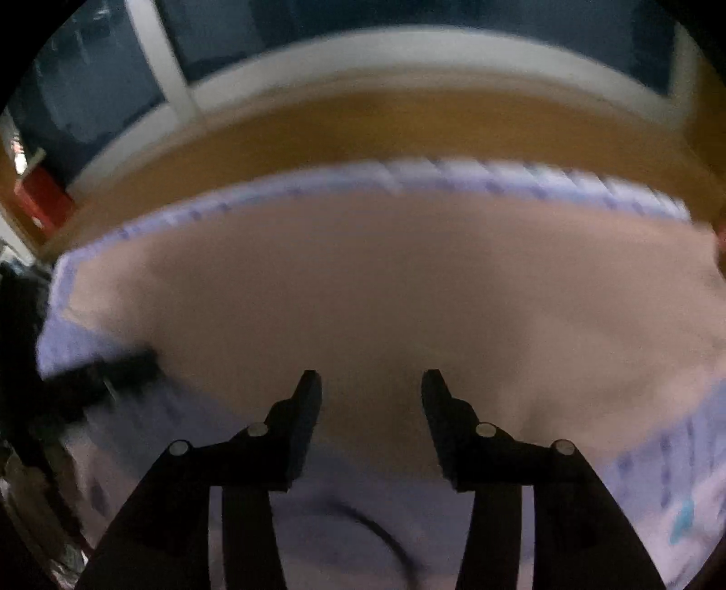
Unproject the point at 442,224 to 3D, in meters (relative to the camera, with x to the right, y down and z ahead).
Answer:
(0.049, -0.052, 0.170)

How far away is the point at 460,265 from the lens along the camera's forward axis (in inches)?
6.03

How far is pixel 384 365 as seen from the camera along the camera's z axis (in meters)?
0.135

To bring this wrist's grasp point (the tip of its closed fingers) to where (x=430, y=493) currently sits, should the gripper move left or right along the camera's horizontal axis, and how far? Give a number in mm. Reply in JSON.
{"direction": "right", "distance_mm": 28}

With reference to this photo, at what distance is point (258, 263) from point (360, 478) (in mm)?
148

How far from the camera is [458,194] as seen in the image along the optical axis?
0.181 m

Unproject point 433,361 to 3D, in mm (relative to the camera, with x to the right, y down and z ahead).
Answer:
(32, 27, 131)

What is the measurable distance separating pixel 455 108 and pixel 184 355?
0.292 m

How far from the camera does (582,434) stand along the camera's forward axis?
97mm

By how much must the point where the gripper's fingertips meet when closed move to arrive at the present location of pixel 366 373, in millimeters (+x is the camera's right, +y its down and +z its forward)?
(-1, -3, 5)

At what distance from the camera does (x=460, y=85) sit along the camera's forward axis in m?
0.175

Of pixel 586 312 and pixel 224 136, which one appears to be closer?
pixel 586 312

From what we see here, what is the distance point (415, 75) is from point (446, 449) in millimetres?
263

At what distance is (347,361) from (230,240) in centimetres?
14.3

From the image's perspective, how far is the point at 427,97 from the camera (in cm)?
18.8

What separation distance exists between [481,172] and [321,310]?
0.162 metres

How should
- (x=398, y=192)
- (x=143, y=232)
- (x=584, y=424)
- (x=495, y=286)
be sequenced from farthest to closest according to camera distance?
(x=143, y=232), (x=398, y=192), (x=495, y=286), (x=584, y=424)

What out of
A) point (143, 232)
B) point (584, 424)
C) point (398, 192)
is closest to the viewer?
point (584, 424)

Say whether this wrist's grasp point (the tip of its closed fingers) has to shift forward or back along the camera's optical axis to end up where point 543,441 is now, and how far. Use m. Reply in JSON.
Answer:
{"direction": "back", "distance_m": 0.027}

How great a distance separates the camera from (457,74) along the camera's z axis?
169 millimetres

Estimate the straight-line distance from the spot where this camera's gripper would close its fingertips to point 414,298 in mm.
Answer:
51

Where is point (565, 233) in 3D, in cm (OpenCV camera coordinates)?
(13.5, -4.9, 15.0)

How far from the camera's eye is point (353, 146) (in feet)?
0.747

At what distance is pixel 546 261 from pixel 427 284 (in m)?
0.079

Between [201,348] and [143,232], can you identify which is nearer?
[201,348]

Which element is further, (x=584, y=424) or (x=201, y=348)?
(x=201, y=348)

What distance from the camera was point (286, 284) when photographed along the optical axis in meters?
0.169
